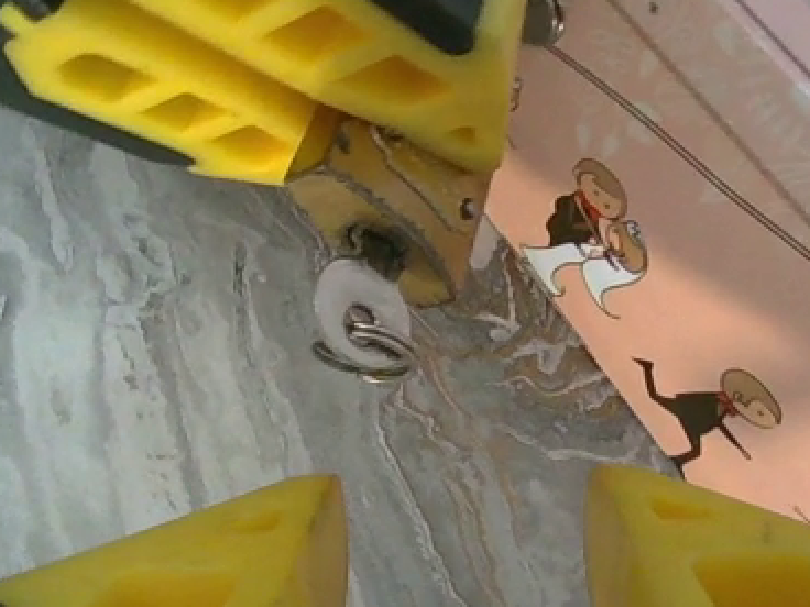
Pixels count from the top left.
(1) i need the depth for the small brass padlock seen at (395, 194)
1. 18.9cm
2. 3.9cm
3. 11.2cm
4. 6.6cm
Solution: 3. 11.2cm
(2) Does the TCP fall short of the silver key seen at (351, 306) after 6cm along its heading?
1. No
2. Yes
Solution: 1. No
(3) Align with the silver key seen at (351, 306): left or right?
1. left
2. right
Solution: 1. left
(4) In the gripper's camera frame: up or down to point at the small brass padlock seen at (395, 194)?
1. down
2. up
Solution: 2. up
